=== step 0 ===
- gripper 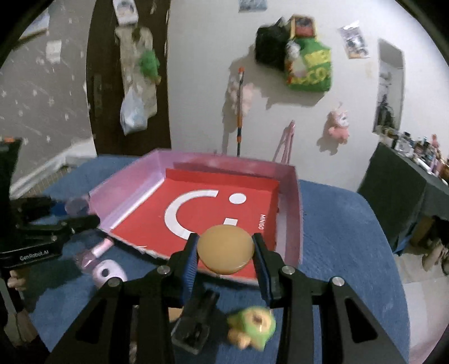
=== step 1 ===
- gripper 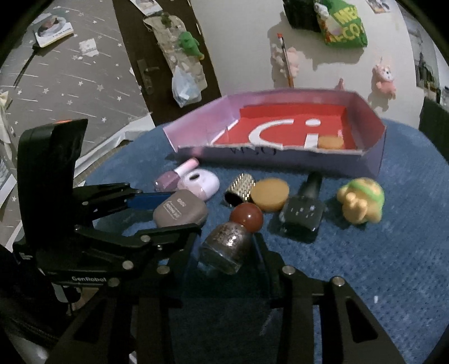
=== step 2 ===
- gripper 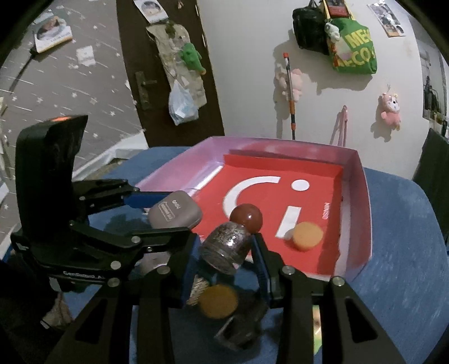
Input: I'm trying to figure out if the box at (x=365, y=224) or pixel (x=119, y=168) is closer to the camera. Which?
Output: The box at (x=365, y=224)
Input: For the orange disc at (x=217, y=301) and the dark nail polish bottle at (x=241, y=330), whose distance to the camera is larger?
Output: The orange disc
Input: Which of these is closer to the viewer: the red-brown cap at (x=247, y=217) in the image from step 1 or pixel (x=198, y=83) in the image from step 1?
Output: The red-brown cap at (x=247, y=217) in the image from step 1
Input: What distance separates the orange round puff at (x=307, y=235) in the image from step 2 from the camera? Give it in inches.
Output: 7.1 inches
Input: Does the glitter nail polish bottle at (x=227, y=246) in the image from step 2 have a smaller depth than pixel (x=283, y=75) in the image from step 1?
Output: Yes
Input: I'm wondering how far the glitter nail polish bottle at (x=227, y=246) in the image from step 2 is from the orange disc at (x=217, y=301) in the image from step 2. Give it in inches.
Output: 3.2 inches
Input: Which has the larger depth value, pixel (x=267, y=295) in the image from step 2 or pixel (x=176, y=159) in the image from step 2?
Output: Pixel (x=176, y=159) in the image from step 2
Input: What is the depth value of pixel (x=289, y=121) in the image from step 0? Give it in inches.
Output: 44.8 inches
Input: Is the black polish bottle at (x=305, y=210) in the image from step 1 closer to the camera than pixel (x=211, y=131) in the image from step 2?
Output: Yes
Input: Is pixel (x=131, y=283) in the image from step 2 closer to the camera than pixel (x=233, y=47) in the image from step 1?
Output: Yes
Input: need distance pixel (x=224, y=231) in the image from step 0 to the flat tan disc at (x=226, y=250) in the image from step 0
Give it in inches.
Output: 0.6 inches
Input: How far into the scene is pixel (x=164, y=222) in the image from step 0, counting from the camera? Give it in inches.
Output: 10.8 inches
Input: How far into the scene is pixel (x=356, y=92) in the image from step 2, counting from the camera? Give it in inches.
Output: 29.4 inches
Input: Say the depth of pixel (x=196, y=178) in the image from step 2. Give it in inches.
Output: 14.6 inches
